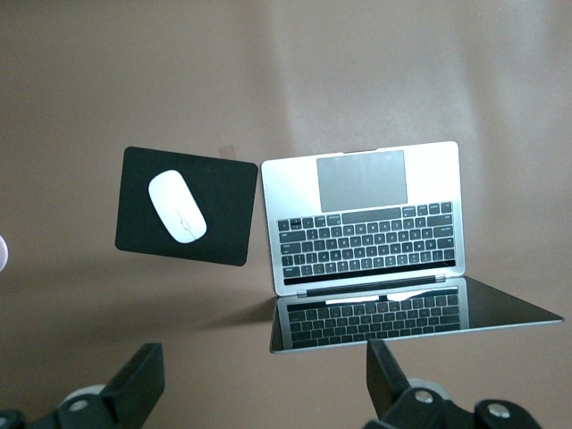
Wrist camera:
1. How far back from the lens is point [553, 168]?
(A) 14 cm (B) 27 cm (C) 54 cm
C
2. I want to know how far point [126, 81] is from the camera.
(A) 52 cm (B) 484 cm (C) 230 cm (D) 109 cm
A
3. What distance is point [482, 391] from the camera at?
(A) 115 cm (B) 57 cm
B
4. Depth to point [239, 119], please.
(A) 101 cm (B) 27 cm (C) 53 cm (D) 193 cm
C
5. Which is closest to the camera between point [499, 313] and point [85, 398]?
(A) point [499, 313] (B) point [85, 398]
B
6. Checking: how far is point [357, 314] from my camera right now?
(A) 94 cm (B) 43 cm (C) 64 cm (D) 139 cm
B
